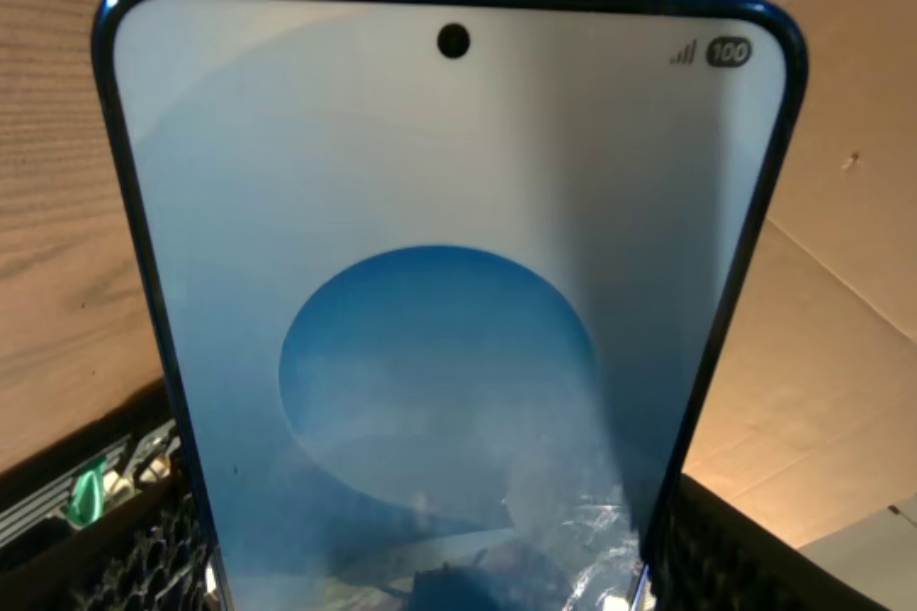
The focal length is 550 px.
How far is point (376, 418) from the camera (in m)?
0.082
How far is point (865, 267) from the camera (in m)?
0.723
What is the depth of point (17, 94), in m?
0.166
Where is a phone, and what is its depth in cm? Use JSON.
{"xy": [445, 185], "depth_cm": 6.7}
